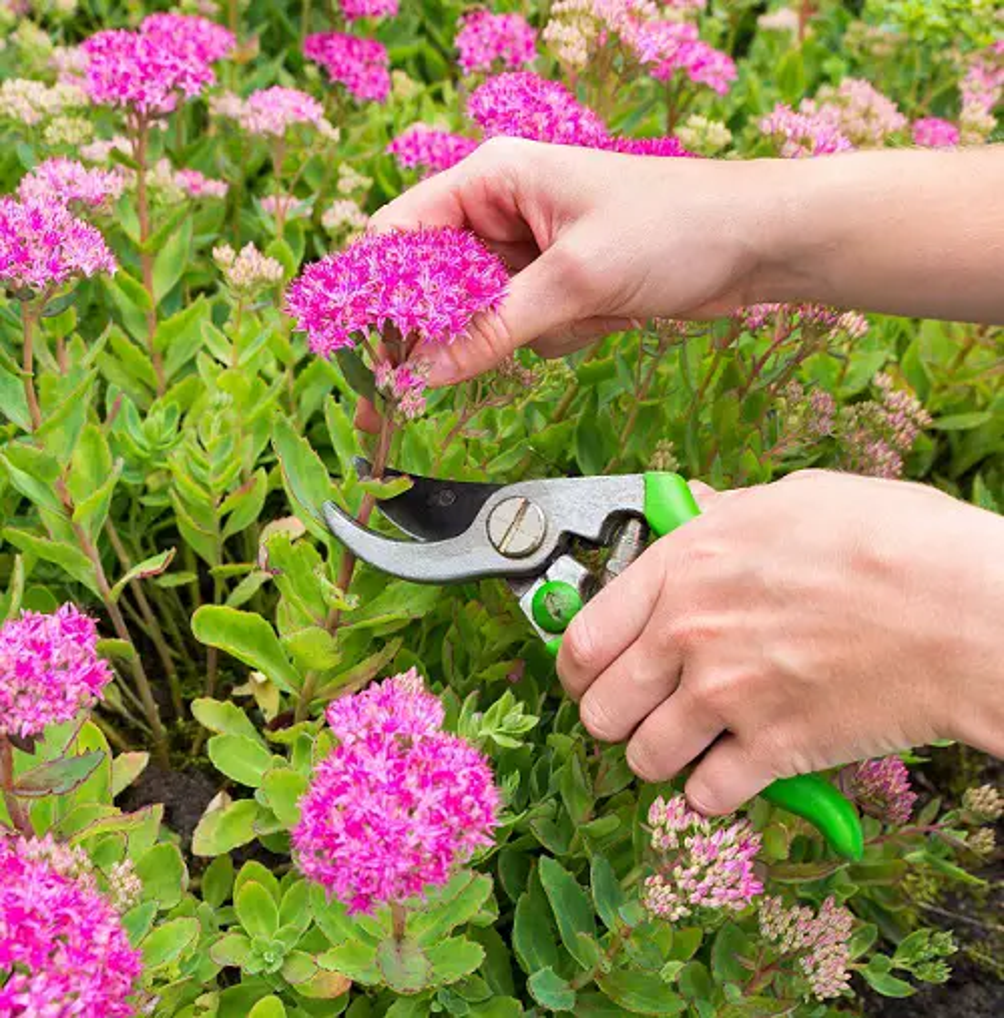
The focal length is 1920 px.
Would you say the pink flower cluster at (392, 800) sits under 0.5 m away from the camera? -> No
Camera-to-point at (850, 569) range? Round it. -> 0.66 m
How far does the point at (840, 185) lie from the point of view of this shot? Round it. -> 0.82 m
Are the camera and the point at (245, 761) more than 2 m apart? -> No
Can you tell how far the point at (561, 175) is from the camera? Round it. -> 0.80 m
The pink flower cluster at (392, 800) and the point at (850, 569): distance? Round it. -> 0.18 m
